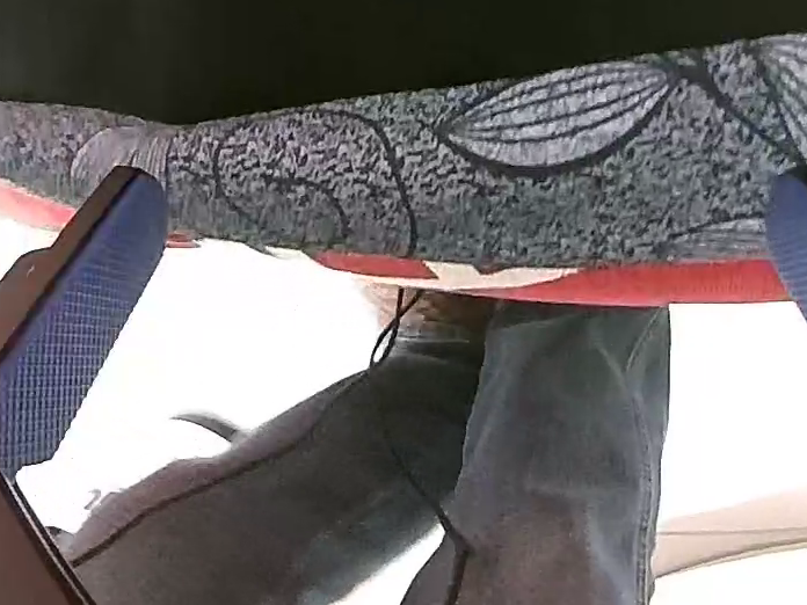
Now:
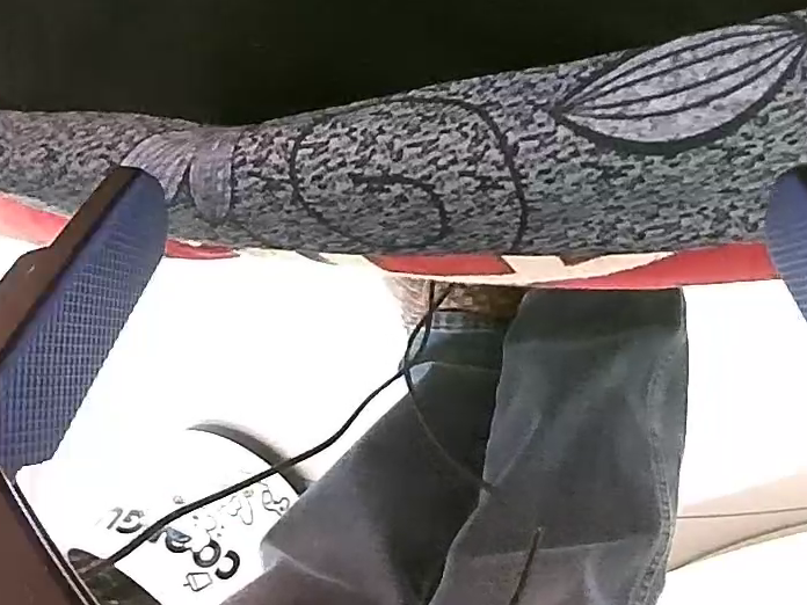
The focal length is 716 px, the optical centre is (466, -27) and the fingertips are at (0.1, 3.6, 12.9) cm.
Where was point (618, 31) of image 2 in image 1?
[508, 61]
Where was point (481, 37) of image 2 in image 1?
[395, 60]
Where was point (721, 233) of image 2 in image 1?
[599, 255]
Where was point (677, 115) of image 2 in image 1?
[547, 142]
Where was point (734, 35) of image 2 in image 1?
[608, 71]
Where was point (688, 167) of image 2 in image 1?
[559, 191]
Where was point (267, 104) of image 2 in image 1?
[202, 108]
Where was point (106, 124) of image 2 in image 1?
[68, 116]
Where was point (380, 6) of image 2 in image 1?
[298, 28]
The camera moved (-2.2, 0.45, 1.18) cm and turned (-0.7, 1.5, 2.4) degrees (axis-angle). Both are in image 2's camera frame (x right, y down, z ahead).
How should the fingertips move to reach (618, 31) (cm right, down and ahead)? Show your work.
Same point in image 1: (508, 61)
Lens distortion: small
Corrected for the turn = (508, 61) rotated by (0.7, -1.5, -2.4) degrees = (493, 51)
Shift in x = 493 - 618 = -125 px
Pixels from centre = 493 - 466 = 27 px
Depth = (focal length * move right - pixels from centre * move ahead) / shift = (716 * (-2.2) - 27 * 1.18) / (-125) = (-1575.2 - 31.86) / (-125) = -1607.06 / (-125) = 12.9 cm
Right of the camera = (x - centre x) * depth / focal length = (618 - 466) * 12.9 / 716 = 2.7 cm
Down from the camera = (y - centre y) * depth / focal length = (31 - (-27)) * 12.9 / 716 = 1.0 cm
From the fingertips = (right, down, depth) - fingertips = (2.7, 1.0, 12.9) - (0.1, 3.6, 12.9) = (2.6, -2.6, 0.0) cm
Would closing now pinch that exact spot? no
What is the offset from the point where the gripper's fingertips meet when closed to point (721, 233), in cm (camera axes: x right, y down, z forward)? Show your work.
Same point in image 1: (599, 255)
Lens distortion: too large to triangulate
Depth ~ 11.9 cm
Right of the camera ~ 4.7 cm
Down from the camera ~ 4.8 cm
From the fingertips = (right, down, depth) - fingertips = (4.7, 4.8, 11.9) - (0.1, 3.6, 12.9) = (4.6, 1.2, -1.0) cm
Would closing now pinch that exact spot? maybe
